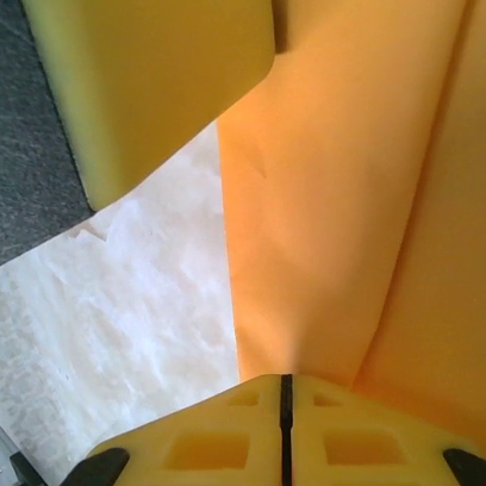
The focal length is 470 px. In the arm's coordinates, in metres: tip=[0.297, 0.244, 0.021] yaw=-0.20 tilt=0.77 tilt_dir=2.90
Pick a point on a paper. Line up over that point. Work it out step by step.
Paper: at (477, 170)
Where the gripper would land: (317, 376)
Error right in the picture ≈ 0.025 m
Error up in the picture ≈ 0.050 m
Picture right, in the arm's axes = (cos(yaw), sin(yaw)) = (cos(-0.20), sin(-0.20)) = (0.980, -0.199)
Picture up, in the arm's axes = (-sin(yaw), cos(yaw)) = (0.199, 0.980)
Move = error right × picture right + error up × picture up = 0.025 × (0.980, -0.199) + 0.050 × (0.199, 0.980) = (0.034, 0.044) m
Goal = tip + move = (0.297, 0.244) + (0.034, 0.044) = (0.331, 0.288) m
Distance to move = √(0.034² + 0.044²) = 0.056 m
Lined up already (within 0.02 m)? 0.056 ≥ 0.02, so no
